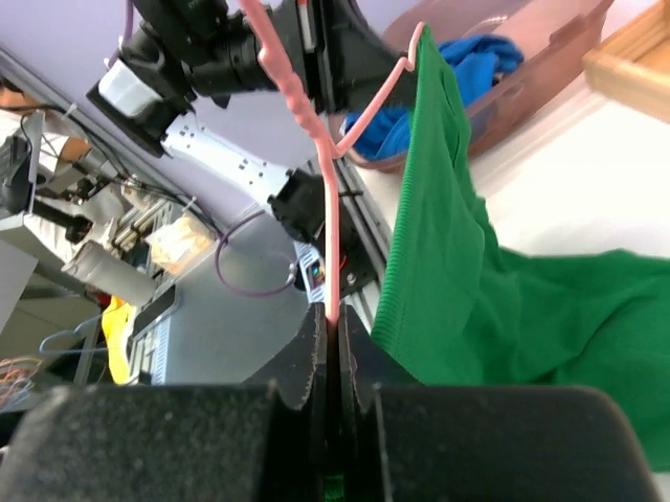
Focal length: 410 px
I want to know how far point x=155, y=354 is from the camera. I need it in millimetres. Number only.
828

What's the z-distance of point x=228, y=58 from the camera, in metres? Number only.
0.327

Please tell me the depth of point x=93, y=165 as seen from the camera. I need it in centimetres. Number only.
78.3

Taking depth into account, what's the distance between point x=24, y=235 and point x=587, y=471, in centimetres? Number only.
309.5

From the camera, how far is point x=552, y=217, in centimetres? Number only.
47.5

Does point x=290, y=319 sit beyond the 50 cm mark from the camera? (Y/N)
Y.

